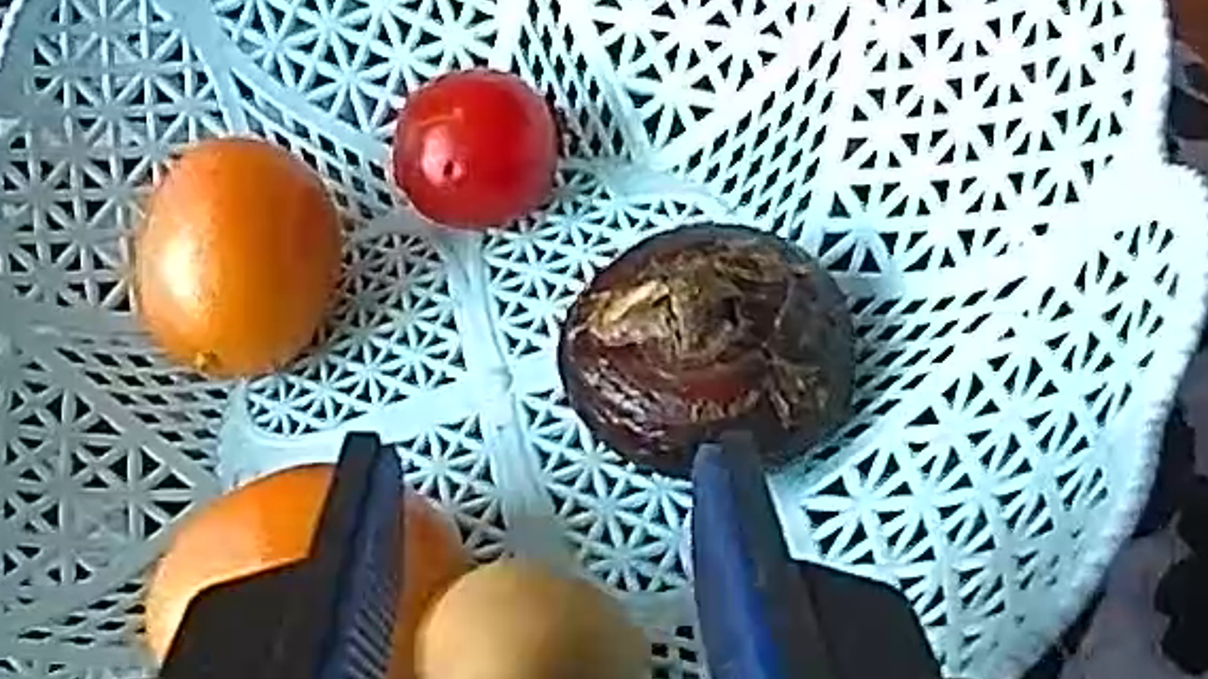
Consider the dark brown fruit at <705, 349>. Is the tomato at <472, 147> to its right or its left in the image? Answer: Left
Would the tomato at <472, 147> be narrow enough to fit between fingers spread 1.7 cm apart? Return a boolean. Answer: False
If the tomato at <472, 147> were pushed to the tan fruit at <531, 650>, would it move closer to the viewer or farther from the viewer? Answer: Closer
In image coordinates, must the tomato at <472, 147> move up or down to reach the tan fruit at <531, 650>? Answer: Down
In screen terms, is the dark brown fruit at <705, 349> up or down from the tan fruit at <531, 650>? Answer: Up
